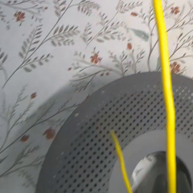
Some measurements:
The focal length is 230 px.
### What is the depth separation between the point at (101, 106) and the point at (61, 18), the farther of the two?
Approx. 4.2 inches.

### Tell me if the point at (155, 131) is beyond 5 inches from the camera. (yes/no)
Yes.

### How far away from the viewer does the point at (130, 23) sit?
Approx. 12.8 inches.

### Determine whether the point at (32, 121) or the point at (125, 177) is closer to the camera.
The point at (125, 177).

